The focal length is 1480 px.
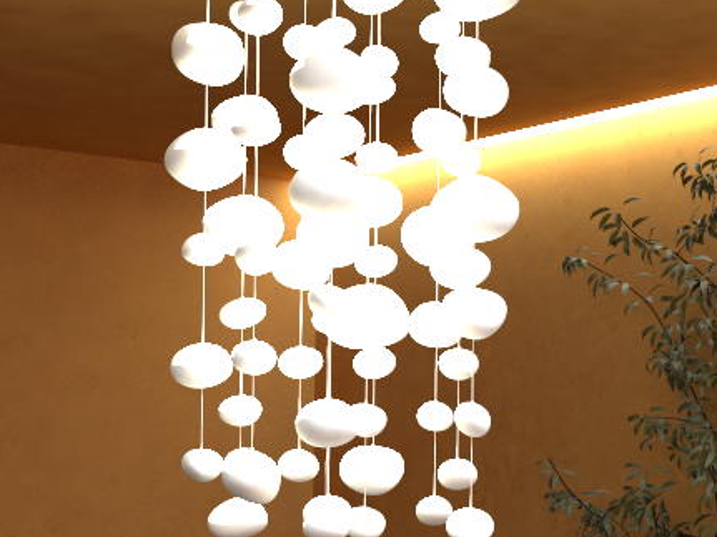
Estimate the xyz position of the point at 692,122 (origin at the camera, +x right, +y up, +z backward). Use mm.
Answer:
(1344, 592, -5910)

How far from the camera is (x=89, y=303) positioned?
7.60 metres

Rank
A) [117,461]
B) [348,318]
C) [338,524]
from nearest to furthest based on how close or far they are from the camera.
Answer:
[338,524] → [348,318] → [117,461]

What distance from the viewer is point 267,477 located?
254cm

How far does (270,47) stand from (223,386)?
119 inches

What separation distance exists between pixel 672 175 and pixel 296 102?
5.17ft

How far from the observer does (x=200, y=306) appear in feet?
26.0

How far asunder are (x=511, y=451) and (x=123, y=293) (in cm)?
223

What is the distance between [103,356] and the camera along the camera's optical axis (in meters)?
7.61

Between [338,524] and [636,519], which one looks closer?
[338,524]

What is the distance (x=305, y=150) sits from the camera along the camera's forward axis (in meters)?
2.83

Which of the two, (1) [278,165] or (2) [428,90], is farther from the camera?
(1) [278,165]

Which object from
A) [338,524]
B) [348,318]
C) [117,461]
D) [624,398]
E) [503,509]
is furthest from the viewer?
[117,461]

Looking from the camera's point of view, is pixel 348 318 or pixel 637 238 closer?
pixel 348 318

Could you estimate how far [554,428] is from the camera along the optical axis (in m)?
6.49

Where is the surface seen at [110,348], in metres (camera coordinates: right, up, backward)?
(-1.25, -0.41, -7.64)

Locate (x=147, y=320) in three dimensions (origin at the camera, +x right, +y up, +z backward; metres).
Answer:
(-1.08, -0.27, -7.76)

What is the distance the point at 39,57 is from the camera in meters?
5.60

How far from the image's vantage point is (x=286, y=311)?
8206 mm

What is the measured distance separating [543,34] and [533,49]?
208 mm

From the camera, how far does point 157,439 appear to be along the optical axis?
7.73 meters

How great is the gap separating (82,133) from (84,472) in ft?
5.57

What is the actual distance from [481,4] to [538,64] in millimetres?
2819
